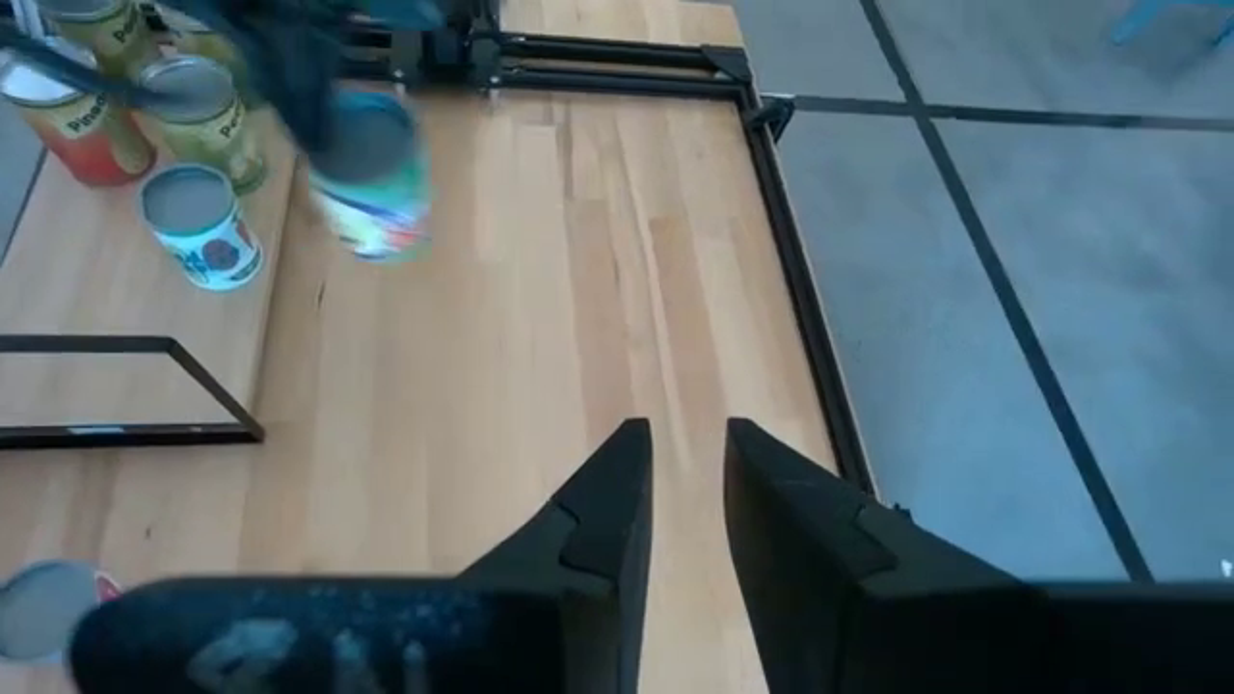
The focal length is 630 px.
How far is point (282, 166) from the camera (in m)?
0.59
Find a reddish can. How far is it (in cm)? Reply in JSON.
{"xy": [87, 132], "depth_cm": 49.3}
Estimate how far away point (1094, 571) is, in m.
1.56
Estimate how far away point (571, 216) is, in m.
0.68
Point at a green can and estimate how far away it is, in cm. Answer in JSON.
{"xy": [371, 172], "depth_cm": 33.5}
